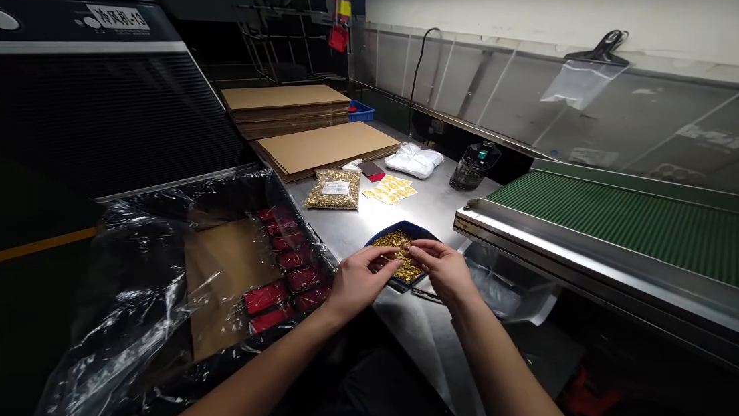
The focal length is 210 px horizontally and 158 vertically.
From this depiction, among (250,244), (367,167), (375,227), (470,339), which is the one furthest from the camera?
(367,167)

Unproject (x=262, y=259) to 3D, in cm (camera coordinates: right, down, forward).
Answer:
(-30.2, 19.2, 63.1)

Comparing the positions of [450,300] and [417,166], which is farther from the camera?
[417,166]

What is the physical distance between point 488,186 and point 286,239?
2.400ft

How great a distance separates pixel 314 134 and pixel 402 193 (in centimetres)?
56.0

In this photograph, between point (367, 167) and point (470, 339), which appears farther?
point (367, 167)

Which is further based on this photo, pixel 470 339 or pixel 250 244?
pixel 250 244

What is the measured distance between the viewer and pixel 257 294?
1.838 ft

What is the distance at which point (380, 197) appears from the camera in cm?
71.6

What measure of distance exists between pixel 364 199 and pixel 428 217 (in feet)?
0.737

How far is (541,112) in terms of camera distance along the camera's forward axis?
0.533 metres

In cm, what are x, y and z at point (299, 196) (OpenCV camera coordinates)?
(-22.7, -5.2, 70.3)

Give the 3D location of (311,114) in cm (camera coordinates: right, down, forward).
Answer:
(-26.2, -56.6, 94.2)

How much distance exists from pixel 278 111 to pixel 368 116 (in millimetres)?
473

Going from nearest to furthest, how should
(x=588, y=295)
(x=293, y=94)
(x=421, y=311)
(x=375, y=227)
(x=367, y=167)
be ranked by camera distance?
1. (x=588, y=295)
2. (x=421, y=311)
3. (x=375, y=227)
4. (x=367, y=167)
5. (x=293, y=94)

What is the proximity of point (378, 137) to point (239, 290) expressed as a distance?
0.859 m

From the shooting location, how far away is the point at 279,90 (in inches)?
38.35

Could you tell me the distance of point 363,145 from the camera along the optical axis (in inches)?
33.50

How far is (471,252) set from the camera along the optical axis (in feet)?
1.829

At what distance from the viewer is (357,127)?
997 millimetres

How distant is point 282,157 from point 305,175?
12.0cm

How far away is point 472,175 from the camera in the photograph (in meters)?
0.693

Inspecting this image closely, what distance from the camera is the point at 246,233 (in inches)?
29.26
